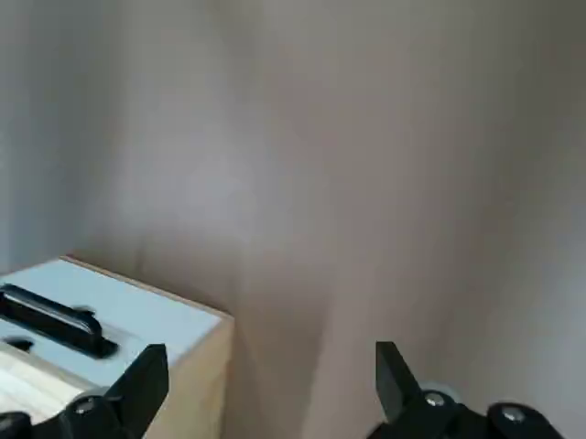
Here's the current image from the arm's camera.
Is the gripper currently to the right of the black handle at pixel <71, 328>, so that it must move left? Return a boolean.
True
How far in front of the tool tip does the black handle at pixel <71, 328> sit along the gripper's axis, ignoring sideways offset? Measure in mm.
Roughly 247 mm ahead of the tips.
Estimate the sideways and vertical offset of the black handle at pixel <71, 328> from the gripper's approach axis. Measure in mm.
Go 254 mm to the left and 102 mm down.
